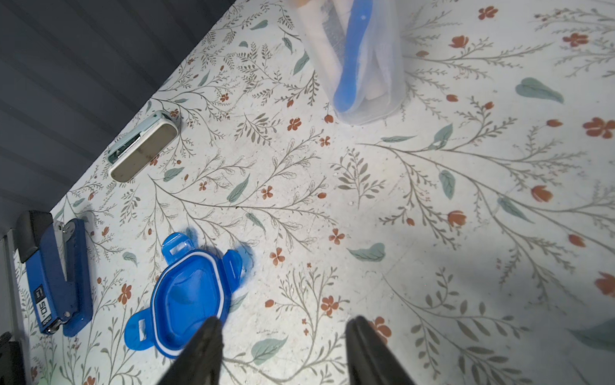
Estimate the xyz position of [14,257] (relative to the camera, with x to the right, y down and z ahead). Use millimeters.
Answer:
(-439, 90, 359)

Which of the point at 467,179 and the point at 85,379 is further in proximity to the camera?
the point at 85,379

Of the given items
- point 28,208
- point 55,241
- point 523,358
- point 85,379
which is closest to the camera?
point 523,358

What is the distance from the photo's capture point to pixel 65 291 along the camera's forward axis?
0.869ft

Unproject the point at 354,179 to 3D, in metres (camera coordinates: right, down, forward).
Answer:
(0.041, -0.012, 0.238)

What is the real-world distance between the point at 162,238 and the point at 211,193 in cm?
7.2

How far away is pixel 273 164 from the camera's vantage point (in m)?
0.274

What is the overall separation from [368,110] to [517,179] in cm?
12.4

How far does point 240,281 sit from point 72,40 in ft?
1.425

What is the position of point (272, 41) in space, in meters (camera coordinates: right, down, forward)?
(-0.052, -0.204, 0.367)

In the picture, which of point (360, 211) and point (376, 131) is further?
point (376, 131)

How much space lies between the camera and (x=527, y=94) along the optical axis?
0.221 metres

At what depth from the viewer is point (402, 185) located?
22.2 centimetres

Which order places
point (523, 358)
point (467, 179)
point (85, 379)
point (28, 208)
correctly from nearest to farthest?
1. point (523, 358)
2. point (467, 179)
3. point (85, 379)
4. point (28, 208)

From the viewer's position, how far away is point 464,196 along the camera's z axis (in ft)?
0.671

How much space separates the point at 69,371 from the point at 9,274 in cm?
22.9

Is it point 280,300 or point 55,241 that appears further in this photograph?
point 55,241

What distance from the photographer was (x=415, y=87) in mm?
257

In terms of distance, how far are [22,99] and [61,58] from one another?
0.079m

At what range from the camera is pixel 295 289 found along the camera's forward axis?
0.215 metres

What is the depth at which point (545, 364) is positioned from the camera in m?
0.157

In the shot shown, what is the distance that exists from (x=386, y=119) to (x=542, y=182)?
0.122 metres

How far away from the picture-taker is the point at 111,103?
43.5cm
